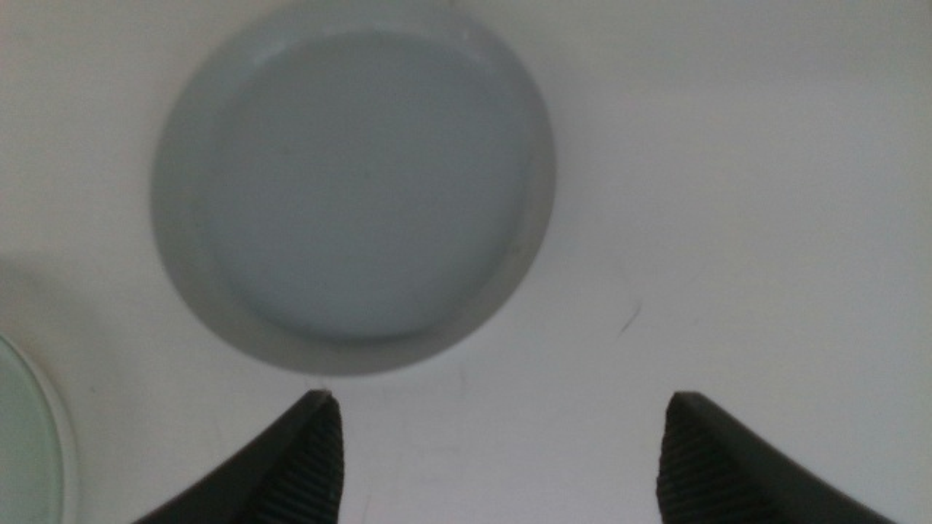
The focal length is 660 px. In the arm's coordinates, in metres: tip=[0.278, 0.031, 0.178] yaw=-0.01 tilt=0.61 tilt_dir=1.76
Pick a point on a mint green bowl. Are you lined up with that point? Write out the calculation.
Mint green bowl: pixel (22, 435)
Going straight down, the gripper lands at: (538, 429)
Gap right in the picture ≈ -0.239 m
Gap up in the picture ≈ -0.003 m
Picture right, in the arm's axes = (cos(yaw), sin(yaw)) = (cos(-0.01), sin(-0.01)) = (1.000, -0.010)
Picture up, in the arm's axes = (-sin(yaw), cos(yaw)) = (0.010, 1.000)
Move = gap right × picture right + gap up × picture up = -0.239 × (1.000, -0.010) + (-0.003) × (0.010, 1.000) = (-0.239, -0.001) m
Target = tip + move = (0.278, 0.031) + (-0.239, -0.001) = (0.039, 0.030) m
Distance to move = √((-0.239)² + (-0.001)²) = 0.239 m
Lined up (within 0.02 m)? 0.239 ≥ 0.02, so no
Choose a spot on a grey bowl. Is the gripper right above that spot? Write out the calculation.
Grey bowl: pixel (354, 184)
Going straight down, the gripper lands at: (538, 429)
Gap right in the picture ≈ -0.086 m
Gap up in the picture ≈ 0.116 m
Picture right, in the arm's axes = (cos(yaw), sin(yaw)) = (cos(-0.01), sin(-0.01)) = (1.000, -0.010)
Picture up, in the arm's axes = (-sin(yaw), cos(yaw)) = (0.010, 1.000)
Move = gap right × picture right + gap up × picture up = -0.086 × (1.000, -0.010) + 0.116 × (0.010, 1.000) = (-0.085, 0.117) m
Target = tip + move = (0.278, 0.031) + (-0.085, 0.117) = (0.193, 0.148) m
Distance to move = √((-0.085)² + 0.117²) = 0.145 m
Lined up (within 0.02 m)? 0.145 ≥ 0.02, so no
